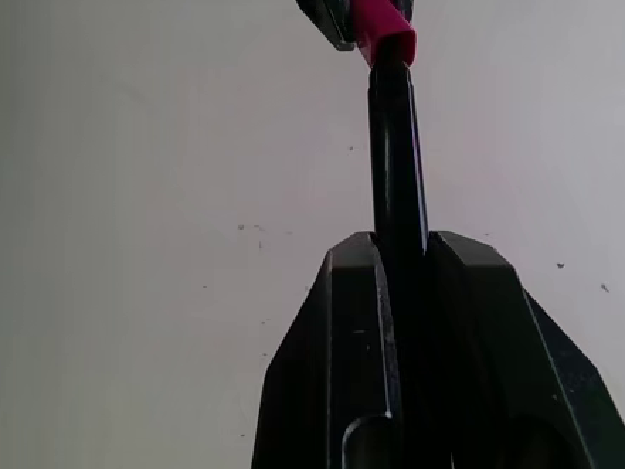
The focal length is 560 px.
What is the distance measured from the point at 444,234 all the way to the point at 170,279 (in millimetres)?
131

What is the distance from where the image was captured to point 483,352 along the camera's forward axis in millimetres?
63

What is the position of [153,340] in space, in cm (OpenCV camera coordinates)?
(-5.4, 3.6, 19.0)

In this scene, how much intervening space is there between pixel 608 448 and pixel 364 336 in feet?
0.090

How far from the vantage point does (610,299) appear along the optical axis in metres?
0.234

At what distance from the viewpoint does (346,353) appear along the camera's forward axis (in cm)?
6.3

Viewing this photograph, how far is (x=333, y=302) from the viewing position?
70mm

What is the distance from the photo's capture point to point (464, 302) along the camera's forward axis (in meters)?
0.071

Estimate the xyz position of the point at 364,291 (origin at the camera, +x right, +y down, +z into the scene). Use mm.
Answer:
(7, 7, 72)

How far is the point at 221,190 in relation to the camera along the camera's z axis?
0.222 metres

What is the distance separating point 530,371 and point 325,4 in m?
0.083

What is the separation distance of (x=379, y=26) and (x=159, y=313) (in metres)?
0.128

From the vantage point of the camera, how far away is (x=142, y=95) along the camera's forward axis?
23.6cm

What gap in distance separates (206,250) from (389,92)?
0.123 m

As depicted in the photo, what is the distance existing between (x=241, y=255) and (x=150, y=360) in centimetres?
5.0

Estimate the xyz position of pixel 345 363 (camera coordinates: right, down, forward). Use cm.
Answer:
(0.4, 1.4, 6.2)

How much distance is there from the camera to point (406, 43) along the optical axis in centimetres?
10.9

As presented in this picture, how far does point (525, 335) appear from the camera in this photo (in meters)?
0.065
